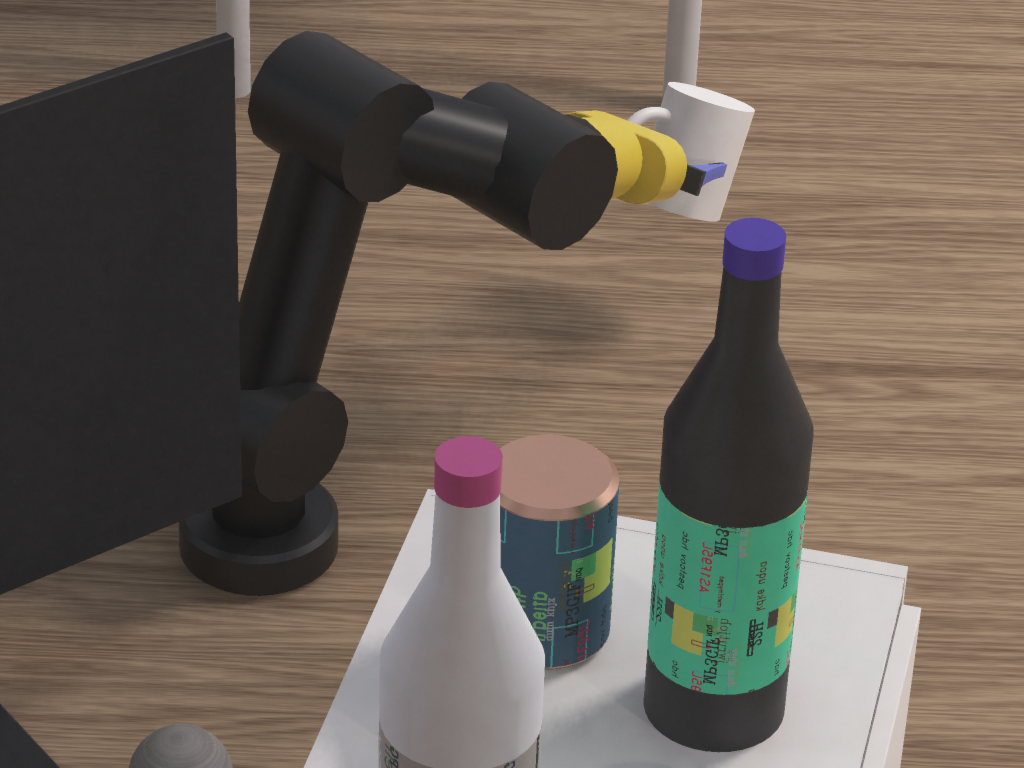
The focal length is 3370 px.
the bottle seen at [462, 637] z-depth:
1.51 m
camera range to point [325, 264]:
2.23 m
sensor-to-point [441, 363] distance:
2.56 m
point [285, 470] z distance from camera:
2.27 m
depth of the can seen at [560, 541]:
1.77 m
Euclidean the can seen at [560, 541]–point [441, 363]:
0.80 m
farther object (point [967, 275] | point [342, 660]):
Point [967, 275]
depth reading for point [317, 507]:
2.35 m
